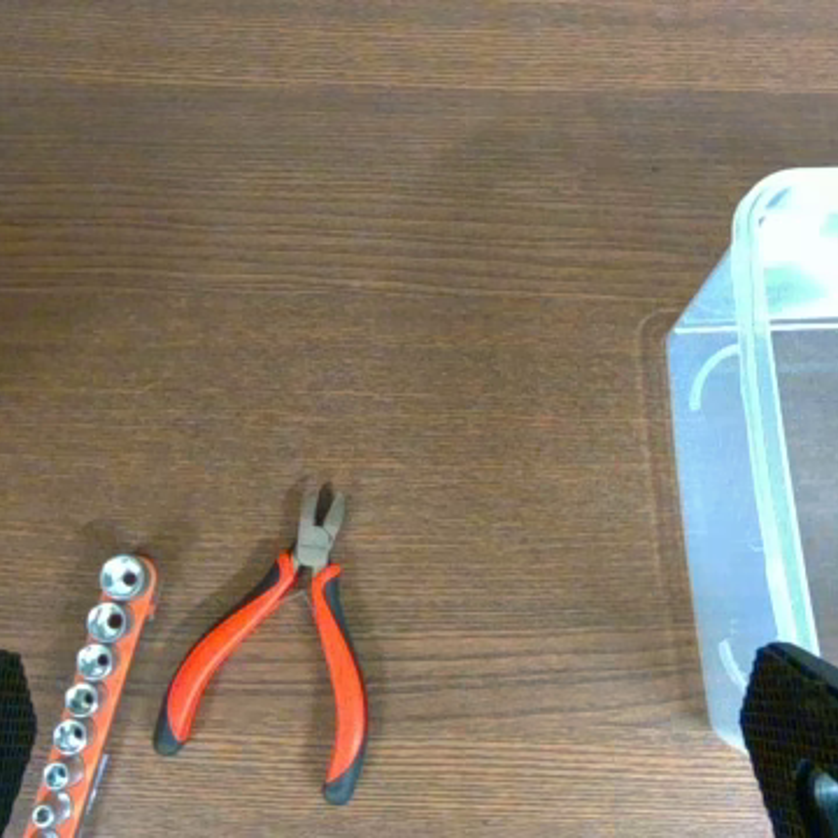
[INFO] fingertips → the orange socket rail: 8.0in
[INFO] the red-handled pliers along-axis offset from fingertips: 6.3in
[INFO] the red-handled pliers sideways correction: left: 1.3in
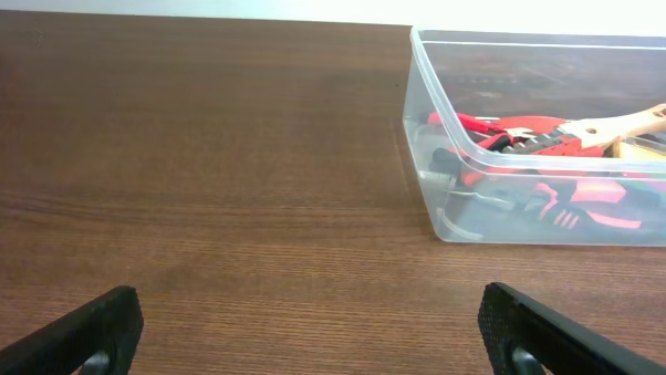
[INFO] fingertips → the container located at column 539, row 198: 7.7in
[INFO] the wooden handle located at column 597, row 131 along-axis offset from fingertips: 10.4in
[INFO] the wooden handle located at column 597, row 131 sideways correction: right: 11.1in
